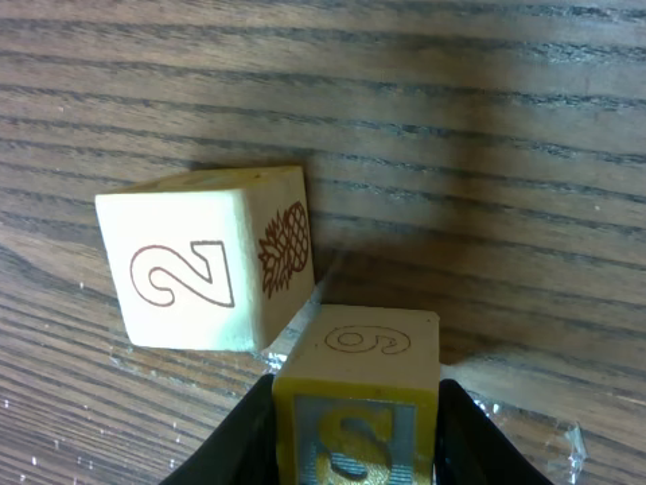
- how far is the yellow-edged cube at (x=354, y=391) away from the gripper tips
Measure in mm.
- 22 mm.
